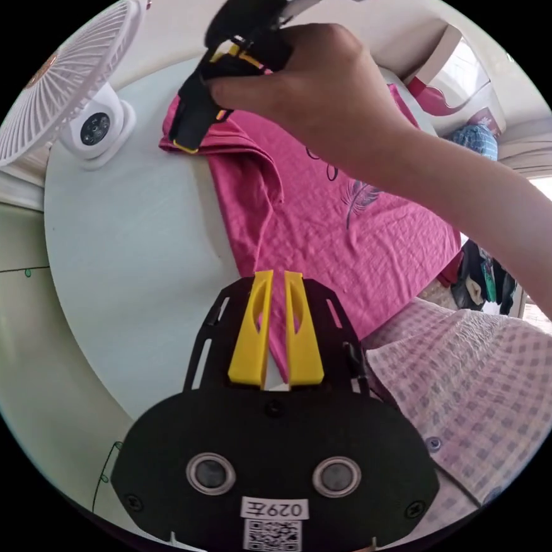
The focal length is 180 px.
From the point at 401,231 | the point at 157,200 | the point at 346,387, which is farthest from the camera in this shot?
the point at 401,231

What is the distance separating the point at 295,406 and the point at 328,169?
0.937ft

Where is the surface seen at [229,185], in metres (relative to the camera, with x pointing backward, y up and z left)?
(-0.213, 0.119, 0.062)

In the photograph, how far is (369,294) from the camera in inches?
10.74

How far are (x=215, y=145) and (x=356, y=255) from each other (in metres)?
0.26

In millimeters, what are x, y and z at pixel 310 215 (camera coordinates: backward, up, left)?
(-237, 84, -48)

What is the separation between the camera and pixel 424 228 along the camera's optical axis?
29.3 cm

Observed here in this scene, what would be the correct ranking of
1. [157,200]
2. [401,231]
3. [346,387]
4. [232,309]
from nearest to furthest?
[346,387] < [232,309] < [157,200] < [401,231]

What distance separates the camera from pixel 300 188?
0.752 ft

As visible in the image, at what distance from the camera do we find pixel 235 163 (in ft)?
0.68

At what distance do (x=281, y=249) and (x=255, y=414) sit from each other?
208 mm

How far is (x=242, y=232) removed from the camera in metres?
0.22

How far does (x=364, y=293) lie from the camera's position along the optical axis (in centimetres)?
27.0

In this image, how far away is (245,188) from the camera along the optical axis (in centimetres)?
21.4

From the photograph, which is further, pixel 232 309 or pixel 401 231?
pixel 401 231

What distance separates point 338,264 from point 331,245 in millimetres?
31

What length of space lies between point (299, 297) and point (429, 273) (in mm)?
390

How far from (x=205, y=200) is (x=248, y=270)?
0.367 ft

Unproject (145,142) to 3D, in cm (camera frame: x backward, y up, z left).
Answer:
(-17.5, 19.7, 19.6)

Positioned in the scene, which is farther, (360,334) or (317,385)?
(360,334)

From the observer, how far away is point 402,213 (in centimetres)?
27.4

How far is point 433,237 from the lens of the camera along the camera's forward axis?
0.30 meters

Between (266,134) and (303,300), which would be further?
(266,134)
